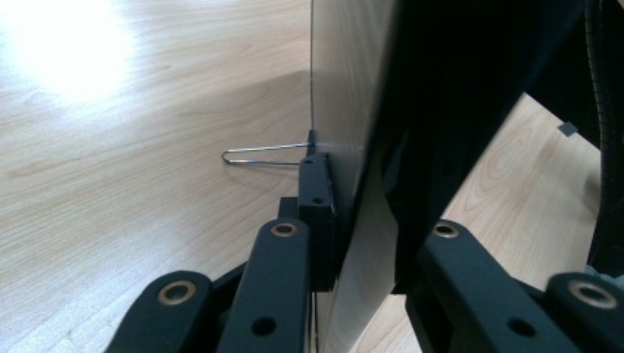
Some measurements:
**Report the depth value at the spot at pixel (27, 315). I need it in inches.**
Estimated at 6.4 inches.

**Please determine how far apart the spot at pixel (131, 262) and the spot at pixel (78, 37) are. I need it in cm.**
About 21.6 centimetres.

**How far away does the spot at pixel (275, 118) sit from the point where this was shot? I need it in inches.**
I'd estimate 11.9 inches.

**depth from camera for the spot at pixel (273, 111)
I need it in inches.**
Looks like 12.1 inches.

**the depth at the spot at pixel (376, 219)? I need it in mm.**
Estimated at 64 millimetres.

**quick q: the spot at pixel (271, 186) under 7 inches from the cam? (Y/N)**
N

